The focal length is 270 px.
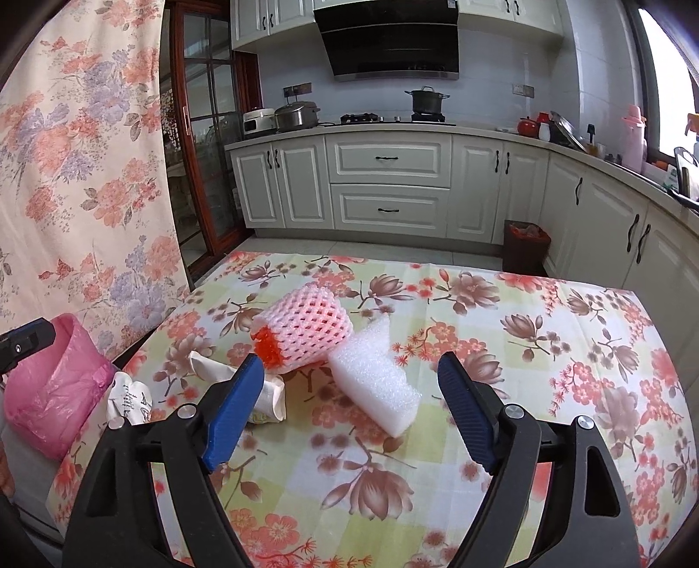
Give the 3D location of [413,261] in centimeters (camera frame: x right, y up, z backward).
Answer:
(37.3, 16.4, -159.4)

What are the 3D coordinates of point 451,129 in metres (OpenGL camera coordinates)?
(0.537, 0.853, -1.197)

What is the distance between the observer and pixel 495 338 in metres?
0.277

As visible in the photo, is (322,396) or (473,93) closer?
(322,396)

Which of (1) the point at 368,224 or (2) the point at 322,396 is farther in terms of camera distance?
(1) the point at 368,224

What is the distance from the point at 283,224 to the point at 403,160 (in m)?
0.980

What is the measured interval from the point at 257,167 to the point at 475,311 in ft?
5.927

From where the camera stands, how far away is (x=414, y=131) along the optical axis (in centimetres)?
127.6

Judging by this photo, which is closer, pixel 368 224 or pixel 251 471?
pixel 251 471

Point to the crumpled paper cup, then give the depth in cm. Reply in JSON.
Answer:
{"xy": [271, 401], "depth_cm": 19.7}

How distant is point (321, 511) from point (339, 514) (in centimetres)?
1.3

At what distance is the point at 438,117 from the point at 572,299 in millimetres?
1492

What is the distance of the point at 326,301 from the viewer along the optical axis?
23.0 centimetres

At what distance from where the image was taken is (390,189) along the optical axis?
4.985 ft

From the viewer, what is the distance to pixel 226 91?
162.0 cm

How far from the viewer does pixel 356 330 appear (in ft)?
1.022

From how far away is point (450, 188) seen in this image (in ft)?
4.601

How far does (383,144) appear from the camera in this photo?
4.505ft
